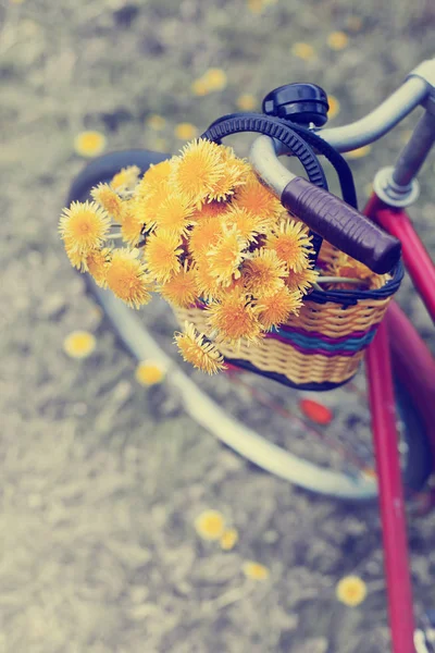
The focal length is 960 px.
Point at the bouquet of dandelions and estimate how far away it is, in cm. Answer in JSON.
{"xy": [195, 246], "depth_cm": 78.9}
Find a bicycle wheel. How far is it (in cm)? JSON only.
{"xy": [261, 398], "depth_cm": 140.7}
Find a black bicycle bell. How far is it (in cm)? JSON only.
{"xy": [298, 103], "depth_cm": 81.7}
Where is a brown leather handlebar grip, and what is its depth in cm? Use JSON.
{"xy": [342, 225], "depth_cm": 72.5}
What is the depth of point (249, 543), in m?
1.292
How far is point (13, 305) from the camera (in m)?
1.490
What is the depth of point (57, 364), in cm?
143.1
